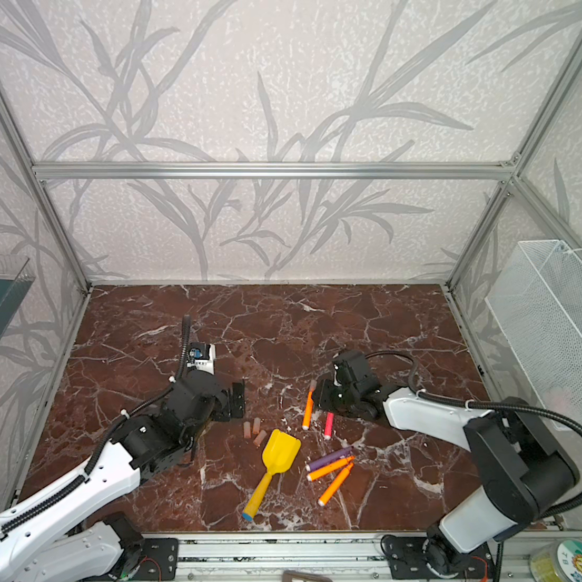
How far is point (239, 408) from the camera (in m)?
0.705
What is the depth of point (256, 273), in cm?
126.4
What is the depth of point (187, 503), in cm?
82.4
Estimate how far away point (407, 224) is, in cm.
112.5
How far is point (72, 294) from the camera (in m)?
1.229
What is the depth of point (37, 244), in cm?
103.1
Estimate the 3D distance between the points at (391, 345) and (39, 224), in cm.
101.5
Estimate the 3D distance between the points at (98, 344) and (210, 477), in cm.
49.9
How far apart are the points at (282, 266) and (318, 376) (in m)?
0.392
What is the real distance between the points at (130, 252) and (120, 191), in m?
0.211
